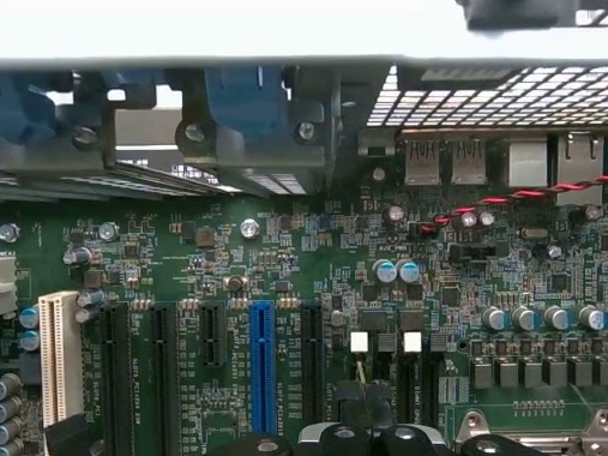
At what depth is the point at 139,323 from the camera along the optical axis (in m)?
0.20

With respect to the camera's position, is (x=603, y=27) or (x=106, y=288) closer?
(x=603, y=27)

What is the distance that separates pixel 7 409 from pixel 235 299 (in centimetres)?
10.3

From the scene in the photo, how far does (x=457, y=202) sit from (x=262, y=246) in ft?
0.27

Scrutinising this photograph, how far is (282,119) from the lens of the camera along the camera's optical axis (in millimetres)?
80

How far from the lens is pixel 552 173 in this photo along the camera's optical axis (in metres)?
0.17

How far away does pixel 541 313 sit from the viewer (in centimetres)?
19.1

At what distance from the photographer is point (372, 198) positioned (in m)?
0.19

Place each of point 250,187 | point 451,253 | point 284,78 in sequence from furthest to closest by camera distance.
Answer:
point 451,253
point 250,187
point 284,78

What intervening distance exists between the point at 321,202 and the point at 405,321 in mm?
59

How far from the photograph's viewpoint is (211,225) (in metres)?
0.20

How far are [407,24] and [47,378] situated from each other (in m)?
0.20

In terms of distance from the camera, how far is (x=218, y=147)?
0.287ft

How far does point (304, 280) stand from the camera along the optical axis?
0.20m

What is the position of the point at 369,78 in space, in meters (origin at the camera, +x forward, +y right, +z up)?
(0.101, 0.014, 0.032)

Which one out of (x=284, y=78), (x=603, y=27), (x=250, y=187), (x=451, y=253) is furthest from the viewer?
(x=451, y=253)

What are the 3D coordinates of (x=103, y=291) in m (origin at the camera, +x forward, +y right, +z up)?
(0.200, -0.083, -0.026)

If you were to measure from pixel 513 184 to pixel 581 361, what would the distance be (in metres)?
0.08

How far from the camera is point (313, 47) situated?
4.6cm

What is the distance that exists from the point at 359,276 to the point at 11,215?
146 millimetres

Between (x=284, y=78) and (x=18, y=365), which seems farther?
(x=18, y=365)

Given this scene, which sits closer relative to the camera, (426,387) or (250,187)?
(250,187)

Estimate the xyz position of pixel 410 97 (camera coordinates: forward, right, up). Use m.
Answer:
(0.119, 0.027, 0.033)
